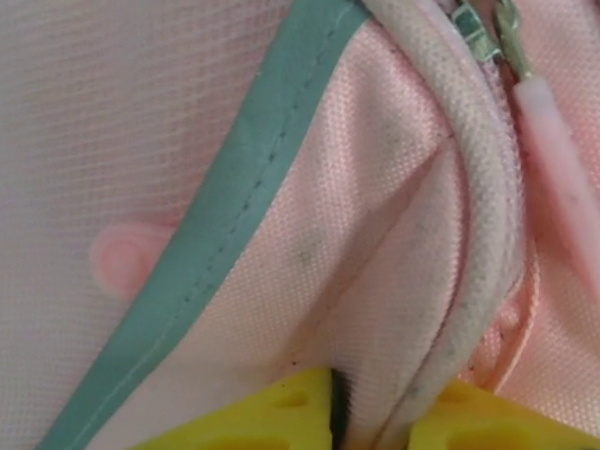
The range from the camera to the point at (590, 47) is 8 centimeters.
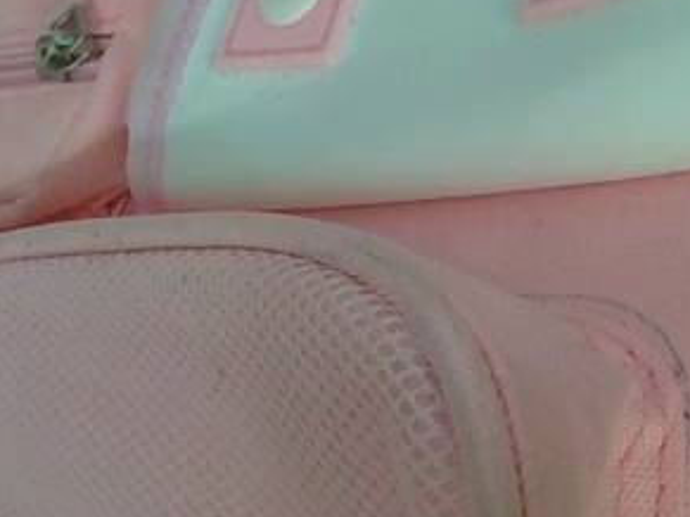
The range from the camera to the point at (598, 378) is 10 centimeters.
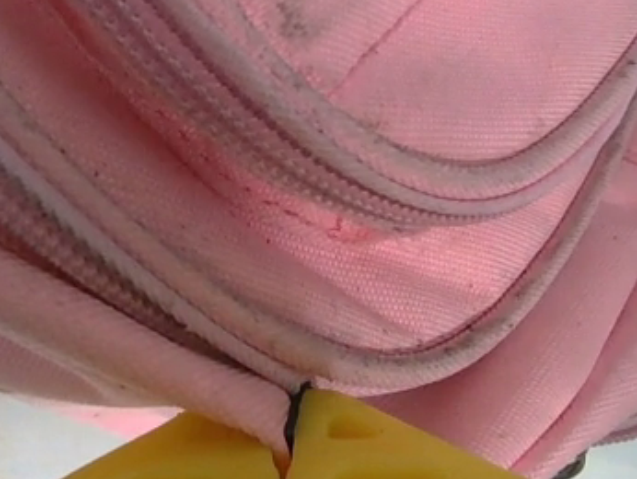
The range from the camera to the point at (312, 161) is 8 centimeters.
